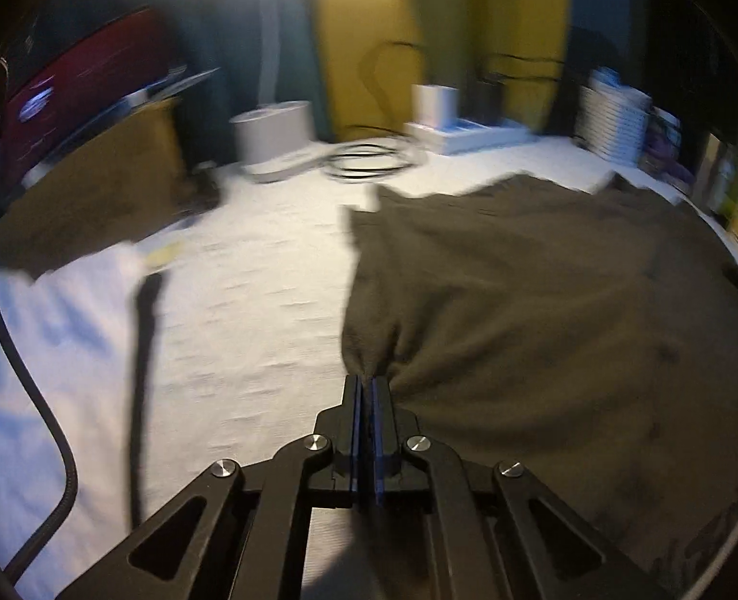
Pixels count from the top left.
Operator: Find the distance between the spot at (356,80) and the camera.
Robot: 309 mm
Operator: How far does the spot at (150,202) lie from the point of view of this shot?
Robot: 233 mm
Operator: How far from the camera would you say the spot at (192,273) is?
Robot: 204 mm
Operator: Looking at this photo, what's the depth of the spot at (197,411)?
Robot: 130 mm
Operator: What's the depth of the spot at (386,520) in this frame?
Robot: 93 mm
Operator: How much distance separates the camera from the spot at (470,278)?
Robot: 159 mm
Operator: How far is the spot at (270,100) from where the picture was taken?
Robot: 304 mm
